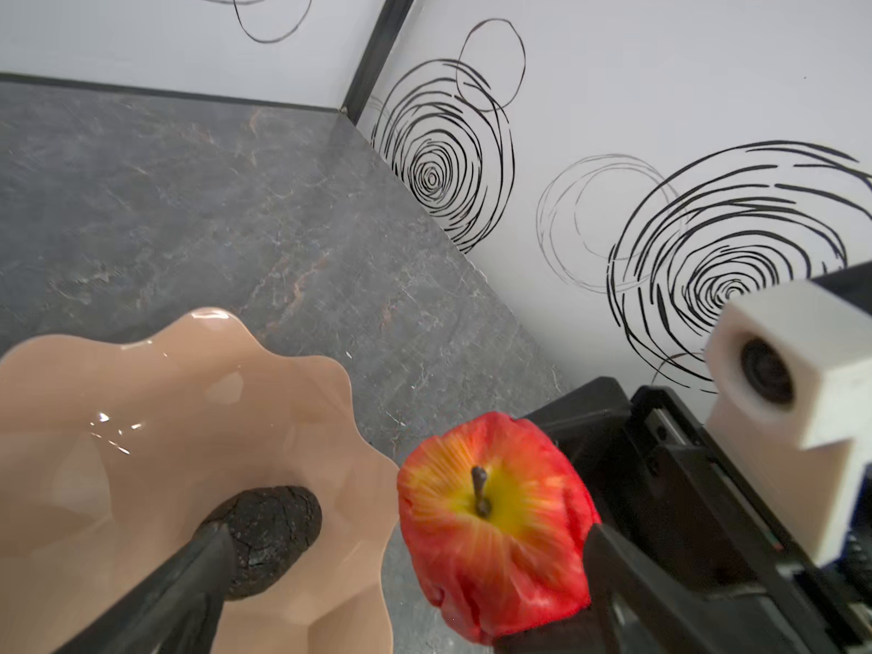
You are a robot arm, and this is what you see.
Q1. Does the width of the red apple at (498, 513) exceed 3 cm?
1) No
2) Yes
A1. 2) Yes

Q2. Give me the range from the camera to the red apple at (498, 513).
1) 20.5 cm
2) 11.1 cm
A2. 2) 11.1 cm

